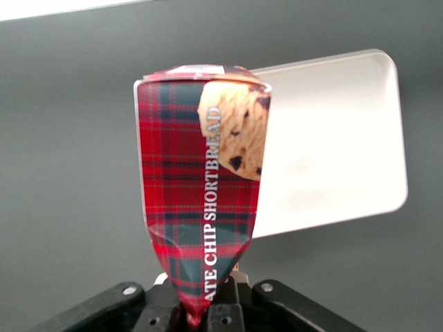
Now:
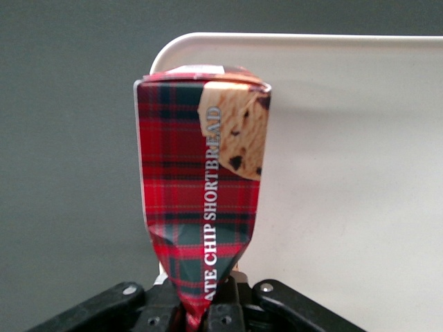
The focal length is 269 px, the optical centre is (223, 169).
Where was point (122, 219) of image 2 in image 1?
hidden
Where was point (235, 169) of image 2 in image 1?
moved
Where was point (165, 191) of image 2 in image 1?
moved
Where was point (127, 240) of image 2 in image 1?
hidden
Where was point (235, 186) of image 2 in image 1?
moved
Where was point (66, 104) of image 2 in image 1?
[118, 117]
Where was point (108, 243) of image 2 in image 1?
hidden
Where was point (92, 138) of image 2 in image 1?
[132, 130]
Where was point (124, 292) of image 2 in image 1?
on the gripper
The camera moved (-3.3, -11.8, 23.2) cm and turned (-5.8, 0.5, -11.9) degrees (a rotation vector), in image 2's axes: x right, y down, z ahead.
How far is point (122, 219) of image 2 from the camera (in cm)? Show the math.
In image 1: hidden, so can't triangulate
Depth by eye ≈ 22.7 cm
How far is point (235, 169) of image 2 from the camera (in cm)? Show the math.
In image 1: it moved, so can't triangulate
Depth by eye ≈ 8.2 cm
